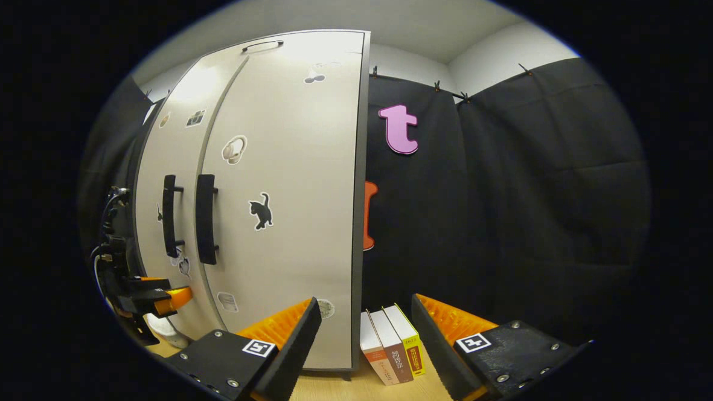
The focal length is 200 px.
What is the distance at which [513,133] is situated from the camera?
26.52 inches

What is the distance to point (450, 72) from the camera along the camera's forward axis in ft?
4.010

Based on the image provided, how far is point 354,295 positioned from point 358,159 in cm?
24.8

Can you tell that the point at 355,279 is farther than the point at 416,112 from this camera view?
No

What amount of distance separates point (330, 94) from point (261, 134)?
0.143m

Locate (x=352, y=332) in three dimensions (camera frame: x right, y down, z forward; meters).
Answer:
(-0.008, 0.271, 0.273)

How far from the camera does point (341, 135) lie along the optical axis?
0.289 m

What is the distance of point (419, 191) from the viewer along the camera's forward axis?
91.2 centimetres

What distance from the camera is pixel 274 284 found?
0.843 ft

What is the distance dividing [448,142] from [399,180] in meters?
0.438

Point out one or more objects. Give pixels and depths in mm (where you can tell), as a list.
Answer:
- shoe cabinet [288,64]
- small black cat sticker [261,211]: 261 mm
- bench [360,400]

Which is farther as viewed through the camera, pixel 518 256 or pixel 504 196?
pixel 504 196

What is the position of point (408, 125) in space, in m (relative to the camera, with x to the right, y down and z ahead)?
(0.284, -0.476, 0.967)

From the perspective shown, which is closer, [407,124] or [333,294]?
[333,294]

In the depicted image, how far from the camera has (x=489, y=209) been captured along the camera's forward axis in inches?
31.20

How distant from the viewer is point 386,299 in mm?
822

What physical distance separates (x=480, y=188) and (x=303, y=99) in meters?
0.946

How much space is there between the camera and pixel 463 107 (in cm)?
101.5
